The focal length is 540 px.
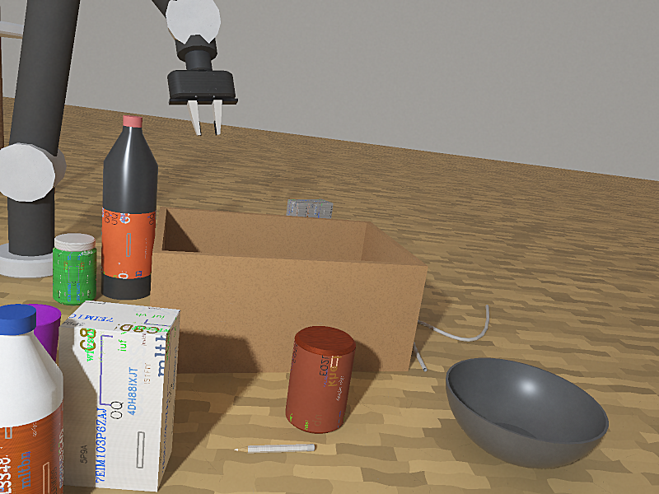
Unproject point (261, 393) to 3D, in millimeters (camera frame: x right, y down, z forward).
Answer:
(-90, 193, 713)

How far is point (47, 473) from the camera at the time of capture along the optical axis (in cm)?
43.7

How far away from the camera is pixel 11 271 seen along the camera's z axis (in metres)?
0.961

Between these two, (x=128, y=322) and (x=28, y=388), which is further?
(x=128, y=322)

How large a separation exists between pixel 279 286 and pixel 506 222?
1.611 m

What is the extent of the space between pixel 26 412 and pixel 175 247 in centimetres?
53.9

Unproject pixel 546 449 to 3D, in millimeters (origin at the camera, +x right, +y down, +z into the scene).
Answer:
(230, 215, 572)

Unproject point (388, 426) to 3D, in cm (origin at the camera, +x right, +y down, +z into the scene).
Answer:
(7.4, 22.5, 67.8)

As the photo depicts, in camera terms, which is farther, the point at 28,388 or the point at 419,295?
the point at 419,295

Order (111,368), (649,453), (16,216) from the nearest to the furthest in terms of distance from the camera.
(111,368) < (649,453) < (16,216)

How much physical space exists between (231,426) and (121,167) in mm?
473

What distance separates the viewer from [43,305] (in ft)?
2.105

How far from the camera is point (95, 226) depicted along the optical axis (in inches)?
52.82

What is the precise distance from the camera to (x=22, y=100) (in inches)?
36.00

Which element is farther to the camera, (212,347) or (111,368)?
(212,347)

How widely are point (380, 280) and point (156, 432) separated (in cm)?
37.5

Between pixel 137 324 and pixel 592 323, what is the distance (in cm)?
98.7

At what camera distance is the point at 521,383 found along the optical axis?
0.742 metres

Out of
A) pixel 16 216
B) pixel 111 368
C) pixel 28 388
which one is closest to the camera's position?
pixel 28 388

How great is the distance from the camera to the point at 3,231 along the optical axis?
121.0 cm

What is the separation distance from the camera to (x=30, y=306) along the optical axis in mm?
425

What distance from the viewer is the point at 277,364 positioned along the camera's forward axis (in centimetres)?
76.6

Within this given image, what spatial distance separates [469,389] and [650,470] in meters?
0.229
